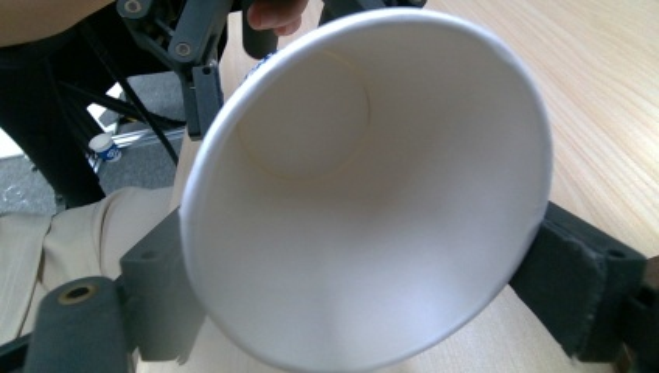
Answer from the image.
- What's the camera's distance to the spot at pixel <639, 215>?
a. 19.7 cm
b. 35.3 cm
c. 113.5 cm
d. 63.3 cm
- a
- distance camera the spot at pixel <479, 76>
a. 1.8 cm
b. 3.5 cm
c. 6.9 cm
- c
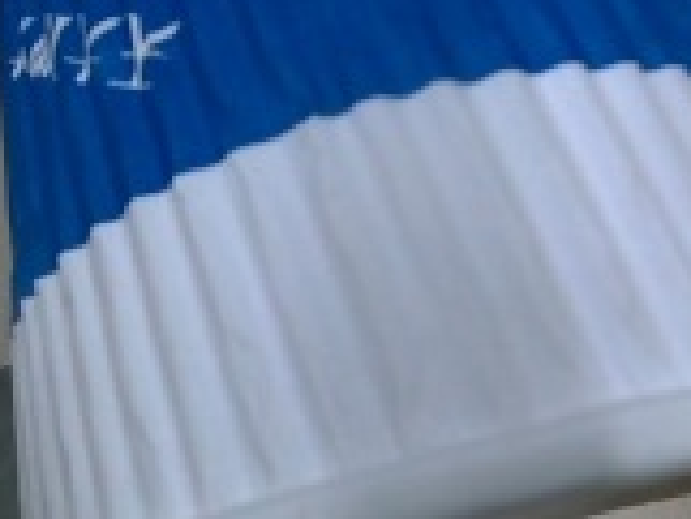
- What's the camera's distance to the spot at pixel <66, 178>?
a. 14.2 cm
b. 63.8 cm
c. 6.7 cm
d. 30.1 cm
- c
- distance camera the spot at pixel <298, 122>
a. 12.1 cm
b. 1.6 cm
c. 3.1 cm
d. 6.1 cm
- d
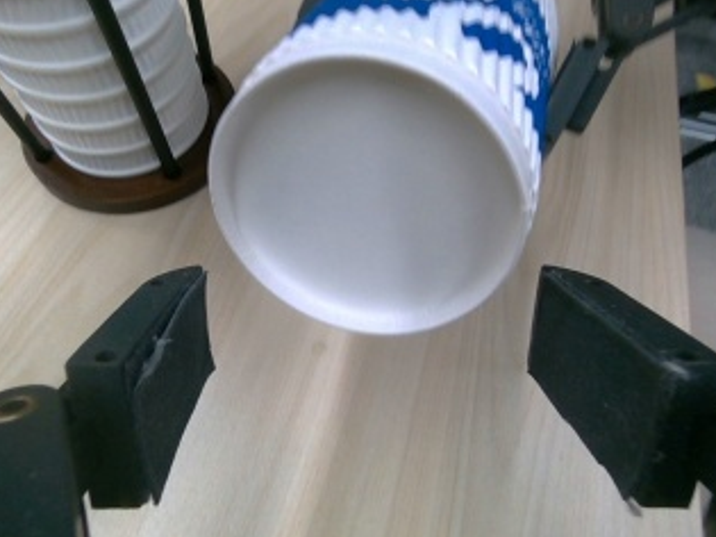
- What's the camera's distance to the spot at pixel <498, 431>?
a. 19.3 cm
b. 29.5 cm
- a
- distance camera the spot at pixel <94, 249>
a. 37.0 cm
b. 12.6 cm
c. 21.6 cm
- c
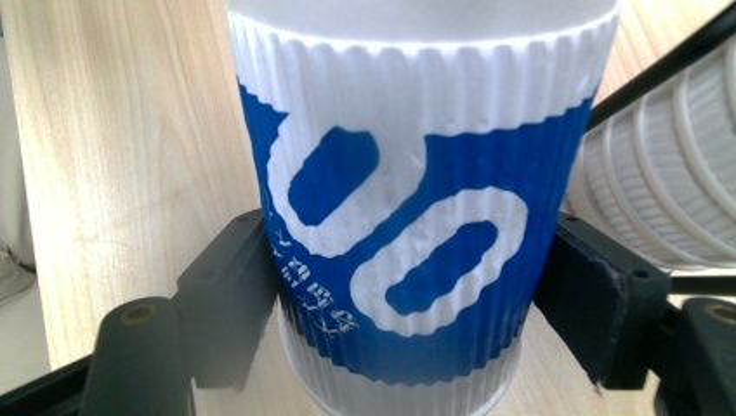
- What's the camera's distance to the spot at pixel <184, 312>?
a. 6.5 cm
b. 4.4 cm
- a
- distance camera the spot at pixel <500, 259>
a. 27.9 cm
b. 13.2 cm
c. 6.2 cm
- c
